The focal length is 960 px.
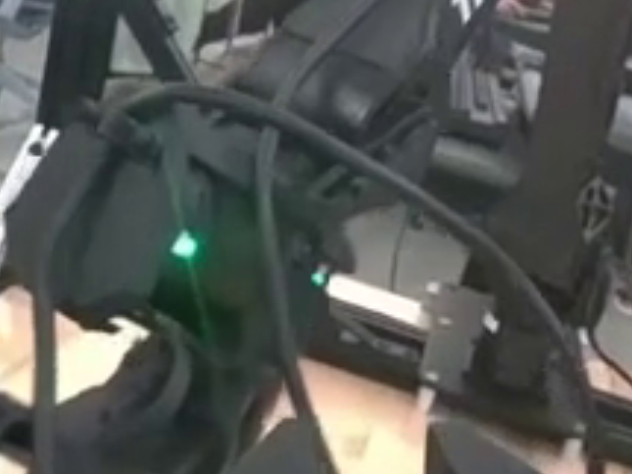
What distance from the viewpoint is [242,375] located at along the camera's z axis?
13.78 inches

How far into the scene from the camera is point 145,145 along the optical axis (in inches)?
12.17

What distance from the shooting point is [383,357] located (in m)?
0.70

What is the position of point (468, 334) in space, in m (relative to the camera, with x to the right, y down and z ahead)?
(0.119, 0.076, 0.746)

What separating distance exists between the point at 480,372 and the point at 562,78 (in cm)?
22.9

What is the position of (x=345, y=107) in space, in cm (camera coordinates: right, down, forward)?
(1.1, -4.8, 36.1)

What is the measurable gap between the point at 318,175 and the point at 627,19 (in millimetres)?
272

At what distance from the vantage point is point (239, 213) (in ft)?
1.11

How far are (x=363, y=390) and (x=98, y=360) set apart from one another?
0.19 m

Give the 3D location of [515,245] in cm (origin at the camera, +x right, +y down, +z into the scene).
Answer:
(13.2, 0.7, 64.0)

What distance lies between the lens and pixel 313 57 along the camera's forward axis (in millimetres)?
365

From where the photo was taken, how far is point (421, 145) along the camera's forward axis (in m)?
0.39

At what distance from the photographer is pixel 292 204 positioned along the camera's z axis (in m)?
0.34

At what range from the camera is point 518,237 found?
63.5cm

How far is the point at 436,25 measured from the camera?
1.265 feet
